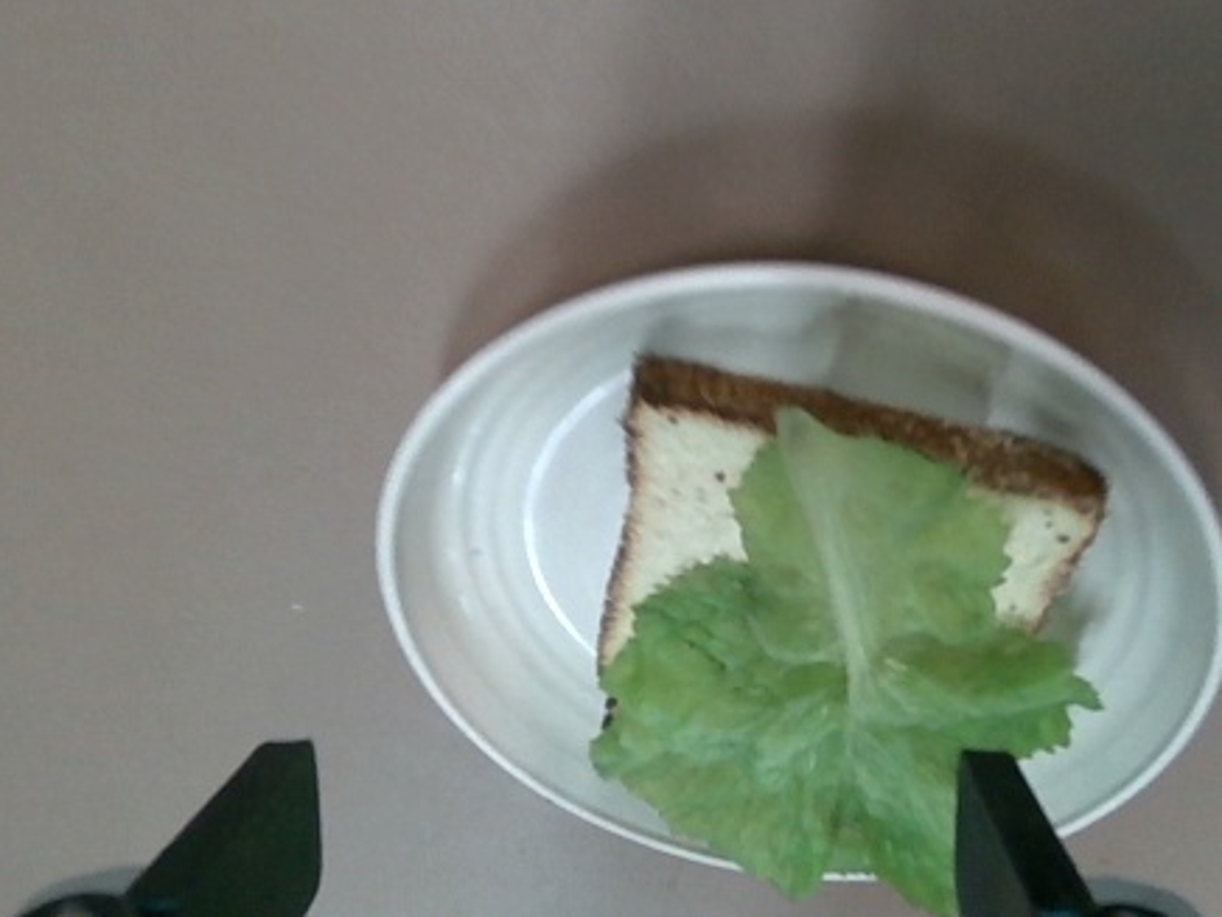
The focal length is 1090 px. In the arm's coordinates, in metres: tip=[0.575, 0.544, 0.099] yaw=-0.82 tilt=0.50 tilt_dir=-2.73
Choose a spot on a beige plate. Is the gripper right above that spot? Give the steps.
Beige plate: at (486, 545)
Spot straight below the gripper: (732, 439)
Gap right in the image ≈ -0.064 m
Gap up in the image ≈ -0.045 m
Image right, in the arm's axes = (cos(yaw), sin(yaw)) = (cos(-0.82), sin(-0.82)) = (0.682, -0.731)
Image up, in the arm's axes = (-sin(yaw), cos(yaw)) = (0.731, 0.682)
Move = gap right · image right + gap up · image up = -0.064 · (0.682, -0.731) + (-0.045) · (0.731, 0.682) = (-0.077, 0.016) m
Goal = tip + move = (0.575, 0.544) + (-0.077, 0.016) = (0.498, 0.560) m
Distance to move = √((-0.077)² + 0.016²) = 0.079 m
Lined up (within 0.02 m)? 0.079 ≥ 0.02, so no
